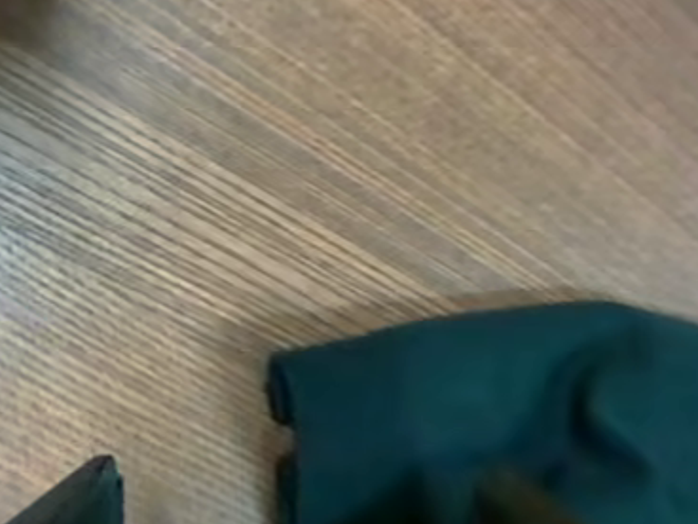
[request] Work out how far the spot at (x=59, y=310) is from the spot at (x=664, y=37). Measure in cm.
[reply] 21.7
[request] Q: distance between the spot at (x=382, y=243) and the spot at (x=632, y=219)? Measure in cm.
[reply] 9.5
[request] Check whether the distance from the camera to the spot at (x=59, y=310) is below 18 cm.
[reply] Yes
[request] Please tell me the depth of the spot at (x=516, y=90) as seen from the camera. Measure in cm.
[reply] 19.0
[request] I'm wondering how far the spot at (x=446, y=71) is from the spot at (x=179, y=173). Measure in cm.
[reply] 8.4
[request] How far back from the lens is the spot at (x=382, y=243)? Measure in cm.
[reply] 16.3
[request] Please report the distance between the lens and the spot at (x=632, y=219). Measure in cm.
[reply] 20.7
